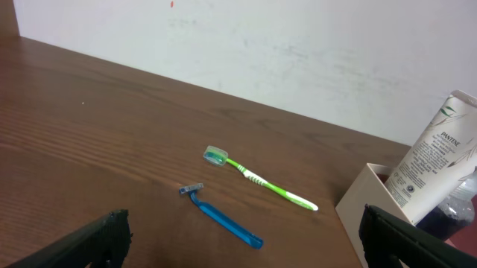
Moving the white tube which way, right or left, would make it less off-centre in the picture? left
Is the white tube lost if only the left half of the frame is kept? yes
